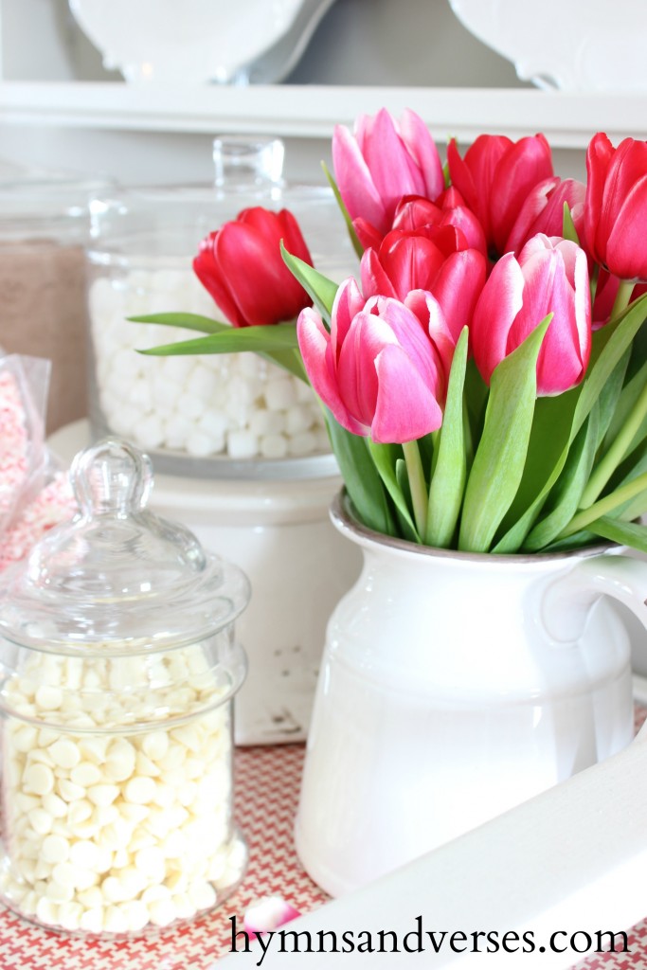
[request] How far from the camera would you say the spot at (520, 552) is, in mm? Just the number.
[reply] 738
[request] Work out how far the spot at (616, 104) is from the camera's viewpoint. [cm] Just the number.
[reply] 92.4
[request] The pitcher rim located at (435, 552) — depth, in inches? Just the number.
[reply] 28.4
